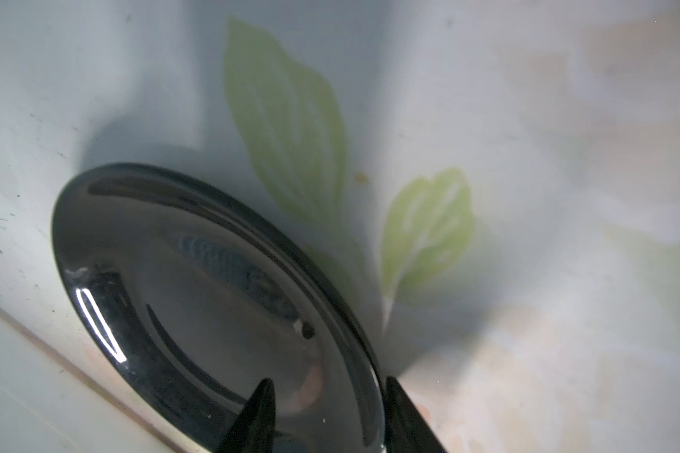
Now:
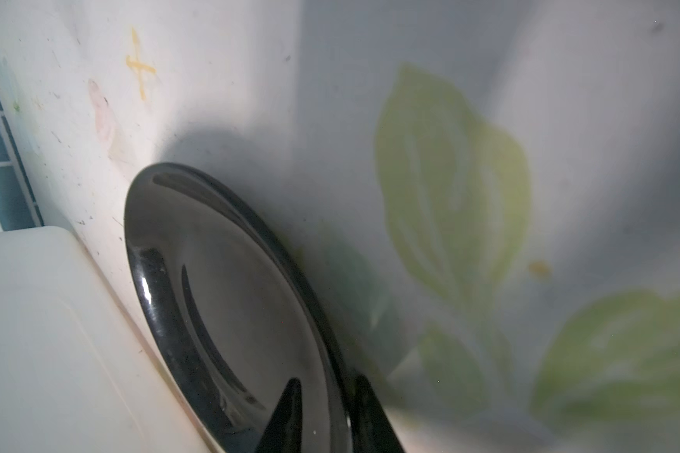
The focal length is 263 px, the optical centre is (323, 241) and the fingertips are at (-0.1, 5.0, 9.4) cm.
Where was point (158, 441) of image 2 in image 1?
[103, 452]
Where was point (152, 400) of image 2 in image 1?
[87, 415]
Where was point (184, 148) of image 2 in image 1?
[47, 130]
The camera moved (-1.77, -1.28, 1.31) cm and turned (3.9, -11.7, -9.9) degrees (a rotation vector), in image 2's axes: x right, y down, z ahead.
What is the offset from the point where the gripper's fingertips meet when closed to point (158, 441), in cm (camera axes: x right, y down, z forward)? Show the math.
In image 1: (103, 452)
Lens distortion: small
With the camera's turn undone = (103, 452) rotated by (-3.9, 11.7, 9.9) degrees = (145, 415)
Shift in y = 415 − 441 = -26 px
Pixels from centre = 415 − 241 = 174 px
Depth = (focal length × move down − pixels from centre × move ahead) ÷ shift = (263 × (-1.28) − 174 × 1.31) ÷ (-26) = (-336.64 − 227.94) ÷ (-26) = -564.58 ÷ (-26) = 21.7 cm
Right of the camera ≈ -13.8 cm
Down from the camera ≈ 15.5 cm
Offset = (right, down, depth) − fingertips = (-13.8, 15.5, 21.7) − (-0.1, 5.0, 9.4) = (-13.7, 10.5, 12.3) cm
Would the fingertips close on that exact spot? no
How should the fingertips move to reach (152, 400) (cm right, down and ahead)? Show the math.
In image 1: (87, 415)
Lens distortion: small
With the camera's turn undone = (87, 415) rotated by (-3.9, 11.7, 9.9) degrees = (140, 378)
Shift in y = 378 − 400 = -22 px
Pixels from centre = 378 − 241 = 137 px
Depth = (focal length × move down − pixels from centre × move ahead) ÷ shift = (263 × (-1.28) − 137 × 1.31) ÷ (-22) = (-336.64 − 179.47) ÷ (-22) = -516.11 ÷ (-22) = 23.5 cm
Right of the camera ≈ -15.5 cm
Down from the camera ≈ 13.3 cm
Offset = (right, down, depth) − fingertips = (-15.5, 13.3, 23.5) − (-0.1, 5.0, 9.4) = (-15.4, 8.3, 14.1) cm
Would the fingertips close on that exact spot? no
